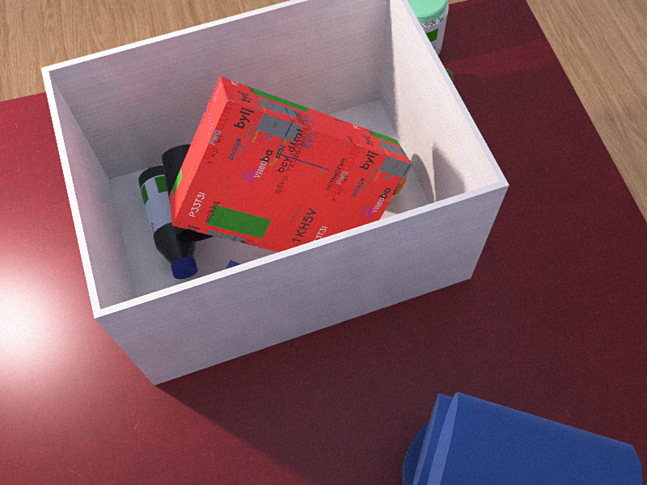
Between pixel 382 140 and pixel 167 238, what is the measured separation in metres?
0.281

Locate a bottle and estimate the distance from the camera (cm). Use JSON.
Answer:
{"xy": [162, 224], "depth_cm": 84.4}

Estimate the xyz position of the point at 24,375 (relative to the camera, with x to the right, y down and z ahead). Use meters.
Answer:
(-0.350, 0.156, 0.818)

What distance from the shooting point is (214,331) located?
2.396 ft

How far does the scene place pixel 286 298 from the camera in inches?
28.38

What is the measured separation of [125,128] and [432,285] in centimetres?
42.0

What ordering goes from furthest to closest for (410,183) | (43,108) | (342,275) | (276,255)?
(43,108) → (410,183) → (342,275) → (276,255)

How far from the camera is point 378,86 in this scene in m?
0.959

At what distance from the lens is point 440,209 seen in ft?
2.169

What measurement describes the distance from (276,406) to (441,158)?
0.343 meters

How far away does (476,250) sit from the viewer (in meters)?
0.785

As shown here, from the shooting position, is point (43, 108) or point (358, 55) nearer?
point (358, 55)

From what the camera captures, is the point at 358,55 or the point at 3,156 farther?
the point at 3,156

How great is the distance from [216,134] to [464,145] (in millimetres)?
255

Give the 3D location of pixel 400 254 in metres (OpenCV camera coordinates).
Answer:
(0.080, 0.012, 0.721)

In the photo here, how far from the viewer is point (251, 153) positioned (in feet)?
2.340

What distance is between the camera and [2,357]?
2.719ft

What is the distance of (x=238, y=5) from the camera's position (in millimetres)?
1898
